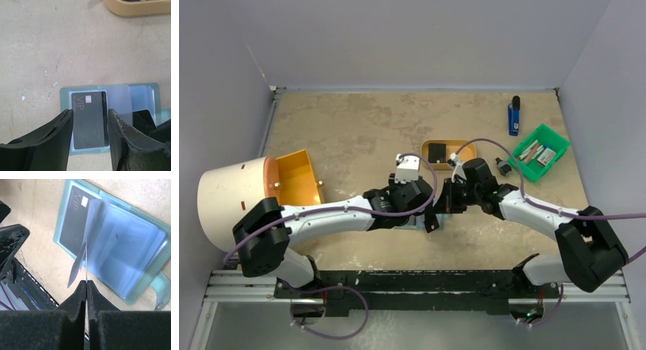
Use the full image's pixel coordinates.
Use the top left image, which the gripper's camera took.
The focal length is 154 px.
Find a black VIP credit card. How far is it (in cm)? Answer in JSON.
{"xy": [89, 119], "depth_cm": 23.6}
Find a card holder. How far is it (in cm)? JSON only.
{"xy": [65, 93], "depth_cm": 24.3}
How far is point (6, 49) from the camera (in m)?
0.245
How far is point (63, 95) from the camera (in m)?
0.243
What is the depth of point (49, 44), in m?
0.249
